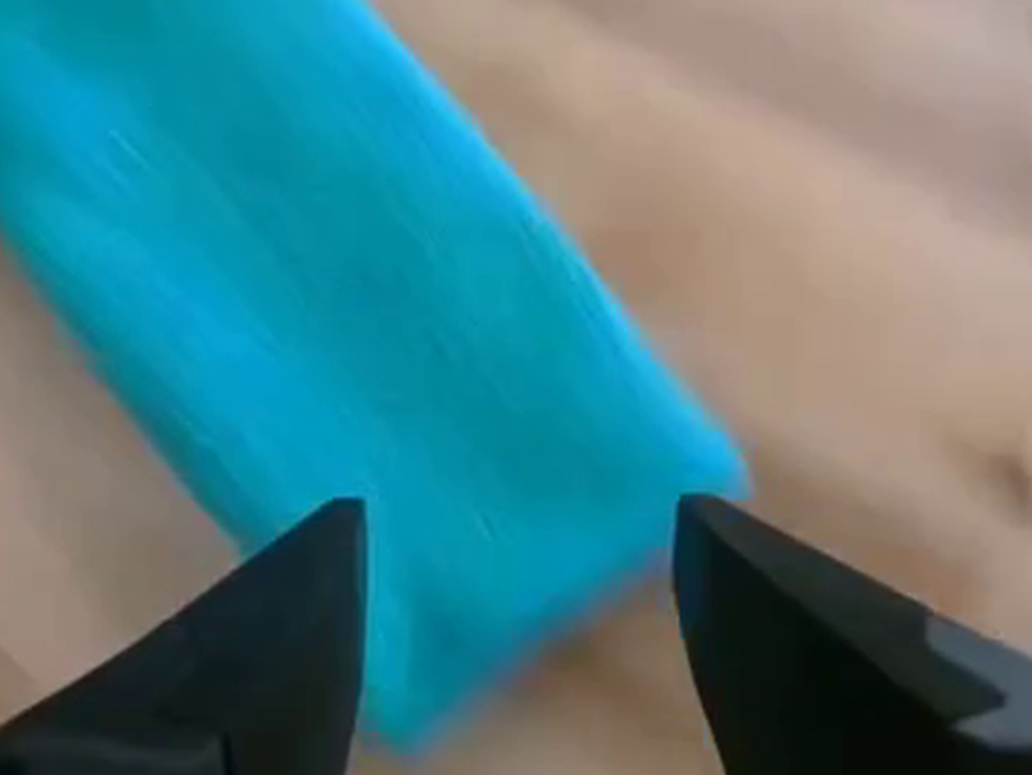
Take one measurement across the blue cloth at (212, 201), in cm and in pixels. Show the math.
Actual span ≈ 8.8 cm
Edge pixels: (61, 319), (403, 53)
Apparent span = √((403 − 61)² + (319 − 53)²) = 433 px
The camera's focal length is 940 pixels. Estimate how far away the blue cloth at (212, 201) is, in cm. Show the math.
Depth = focal length × actual span ÷ apparent span = 940 × 8.8 ÷ 433 = 19.1 cm
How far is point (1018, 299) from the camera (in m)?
0.181
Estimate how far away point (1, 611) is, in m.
0.181
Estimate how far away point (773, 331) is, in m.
0.184
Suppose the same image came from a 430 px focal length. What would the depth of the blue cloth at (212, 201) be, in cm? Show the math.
Depth = focal length × actual span ÷ apparent span = 430 × 8.8 ÷ 433 = 8.7 cm
